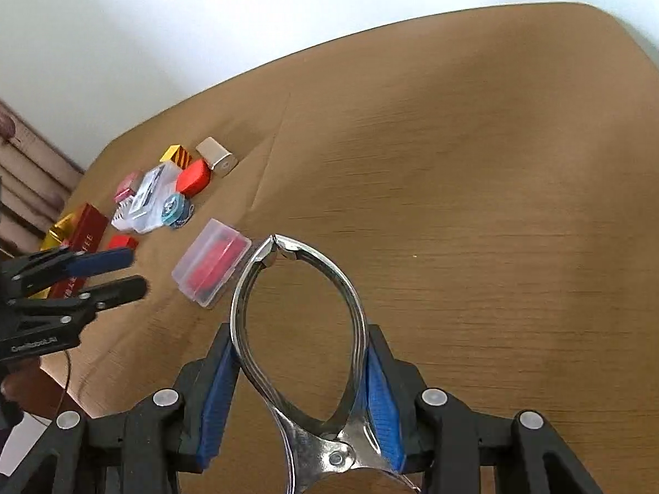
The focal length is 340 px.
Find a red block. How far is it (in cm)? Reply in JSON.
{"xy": [193, 179], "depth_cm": 40.7}
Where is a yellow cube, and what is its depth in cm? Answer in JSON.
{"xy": [178, 154], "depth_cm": 44.7}
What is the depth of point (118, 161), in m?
0.71
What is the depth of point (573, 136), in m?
0.19
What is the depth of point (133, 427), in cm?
6.5
